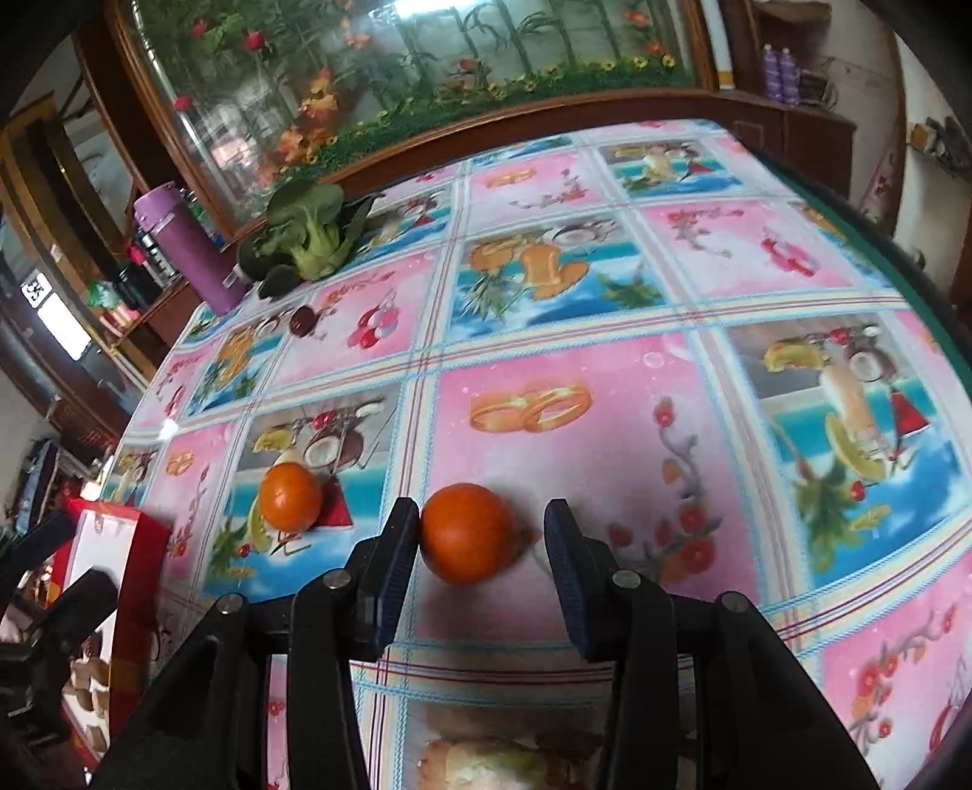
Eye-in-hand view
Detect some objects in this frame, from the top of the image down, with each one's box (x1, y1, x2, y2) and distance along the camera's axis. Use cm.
green leafy vegetable: [238, 180, 375, 298], 30.1 cm
orange fruit: [258, 462, 323, 533], 14.5 cm
orange fruit: [420, 483, 522, 585], 10.2 cm

